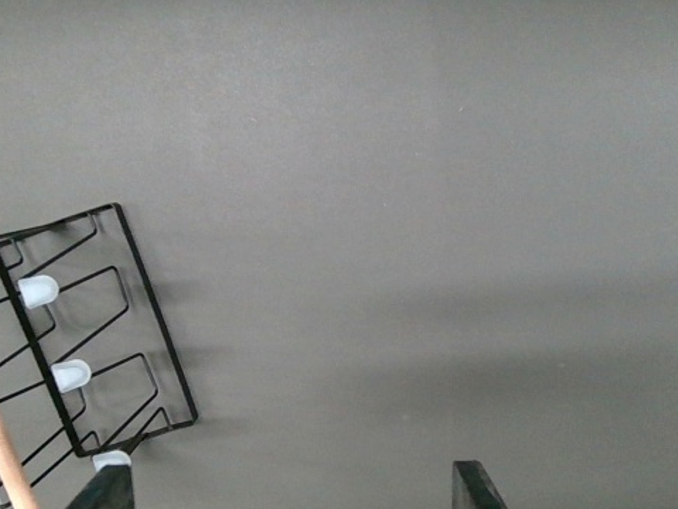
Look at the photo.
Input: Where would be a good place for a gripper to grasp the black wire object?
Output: By its outer frame bar
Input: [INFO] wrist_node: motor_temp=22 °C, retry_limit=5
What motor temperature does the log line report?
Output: 22 °C
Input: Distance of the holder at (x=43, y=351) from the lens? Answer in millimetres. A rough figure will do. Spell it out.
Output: Five hundred thirty millimetres
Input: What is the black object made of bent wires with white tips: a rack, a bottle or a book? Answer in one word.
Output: Rack
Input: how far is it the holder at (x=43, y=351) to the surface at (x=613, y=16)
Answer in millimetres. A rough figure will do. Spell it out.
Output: Six hundred five millimetres
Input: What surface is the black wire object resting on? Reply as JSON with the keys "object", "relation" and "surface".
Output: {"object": "black wire object", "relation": "on", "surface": "plain grey surface"}
